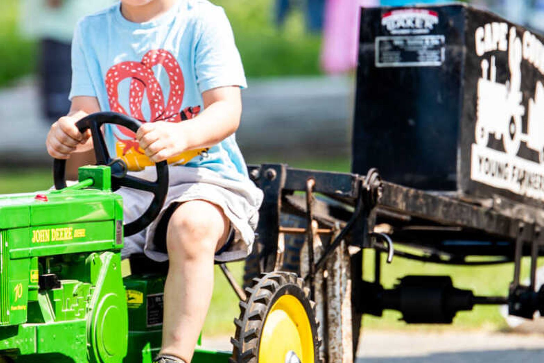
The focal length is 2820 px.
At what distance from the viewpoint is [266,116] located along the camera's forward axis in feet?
91.4

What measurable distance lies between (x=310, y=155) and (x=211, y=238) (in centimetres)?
2132

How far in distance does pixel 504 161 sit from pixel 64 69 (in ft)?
23.2

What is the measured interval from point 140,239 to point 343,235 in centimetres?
62

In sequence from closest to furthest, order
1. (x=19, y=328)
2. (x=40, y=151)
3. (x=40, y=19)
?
(x=19, y=328) < (x=40, y=19) < (x=40, y=151)

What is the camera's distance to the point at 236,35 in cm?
3758

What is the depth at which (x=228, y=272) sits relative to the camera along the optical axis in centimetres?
740

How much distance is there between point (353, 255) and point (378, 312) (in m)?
0.44

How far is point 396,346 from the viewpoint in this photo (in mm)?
10137

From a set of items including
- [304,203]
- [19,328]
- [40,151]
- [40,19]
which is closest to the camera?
[19,328]

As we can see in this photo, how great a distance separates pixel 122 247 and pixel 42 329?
655 millimetres

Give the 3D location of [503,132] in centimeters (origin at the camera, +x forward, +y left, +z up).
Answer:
(811, -67, 14)

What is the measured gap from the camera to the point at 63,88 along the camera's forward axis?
49.3 ft

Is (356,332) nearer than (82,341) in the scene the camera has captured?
No

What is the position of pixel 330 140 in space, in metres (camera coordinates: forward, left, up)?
(27.73, -0.57, 0.40)

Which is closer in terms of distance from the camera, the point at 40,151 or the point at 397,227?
the point at 397,227

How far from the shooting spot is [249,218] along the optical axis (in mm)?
6555

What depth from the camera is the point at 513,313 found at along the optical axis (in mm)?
7999

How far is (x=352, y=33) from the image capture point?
96.9 feet

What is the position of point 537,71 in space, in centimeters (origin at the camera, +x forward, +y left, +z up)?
(858, -81, 34)

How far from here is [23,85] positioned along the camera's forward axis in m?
31.1

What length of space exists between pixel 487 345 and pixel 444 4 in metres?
2.48

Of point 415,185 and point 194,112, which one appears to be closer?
point 194,112
